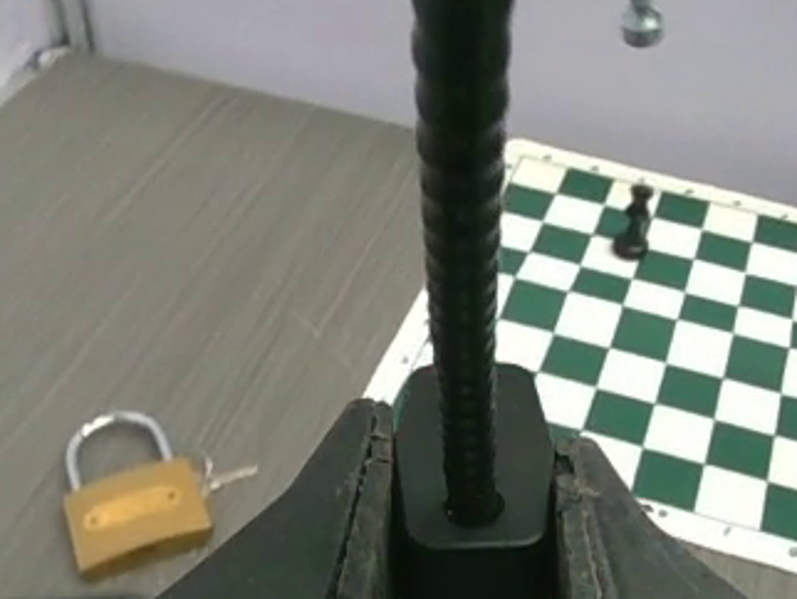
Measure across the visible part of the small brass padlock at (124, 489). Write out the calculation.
Real size ≈ 6.8 cm
Opposite edges: (66, 504), (198, 471)
Size in the image = √((198 - 66)² + (504 - 471)²) = 136 px
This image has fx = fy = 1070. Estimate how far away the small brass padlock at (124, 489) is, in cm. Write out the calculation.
Depth = focal length × real size / size in the image = 1070 × 6.8 / 136 = 53.5 cm
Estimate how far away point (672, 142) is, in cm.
86.0
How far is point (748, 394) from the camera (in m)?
0.671
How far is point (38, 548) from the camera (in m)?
0.546
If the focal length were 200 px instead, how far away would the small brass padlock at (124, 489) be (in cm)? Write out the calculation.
Depth = focal length × real size / size in the image = 200 × 6.8 / 136 = 10.0 cm
